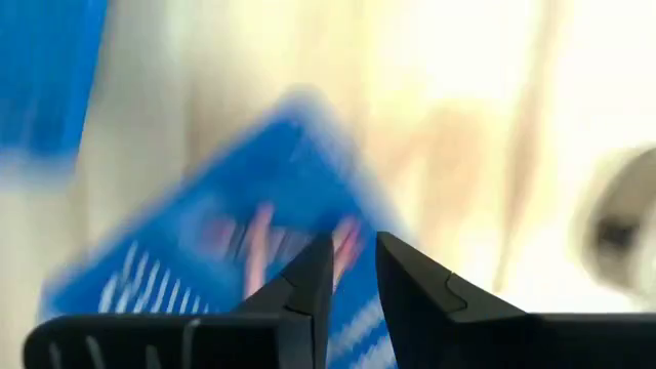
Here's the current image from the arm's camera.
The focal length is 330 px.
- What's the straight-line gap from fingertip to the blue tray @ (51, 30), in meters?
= 0.142
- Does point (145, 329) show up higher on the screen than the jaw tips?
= no
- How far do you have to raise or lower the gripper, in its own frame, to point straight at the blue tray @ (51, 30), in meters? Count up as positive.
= 0.068
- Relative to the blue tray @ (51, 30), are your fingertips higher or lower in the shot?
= lower
